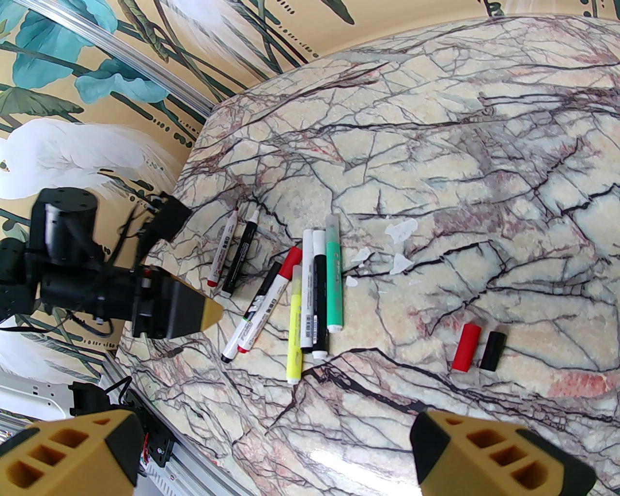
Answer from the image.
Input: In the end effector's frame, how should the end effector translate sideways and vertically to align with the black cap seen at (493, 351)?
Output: Go 16.2 centimetres to the right and 7.4 centimetres down.
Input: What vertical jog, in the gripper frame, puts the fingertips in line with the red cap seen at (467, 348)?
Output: The up/down move of the end effector in its own frame that lines it up with the red cap seen at (467, 348) is 8.0 centimetres down.
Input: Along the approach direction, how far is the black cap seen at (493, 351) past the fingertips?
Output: Roughly 8.3 centimetres ahead of the tips.
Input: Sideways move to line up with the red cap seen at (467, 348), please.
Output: About 14.4 centimetres to the right, I think.
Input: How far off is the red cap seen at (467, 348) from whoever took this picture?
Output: 21.3 centimetres, roughly.
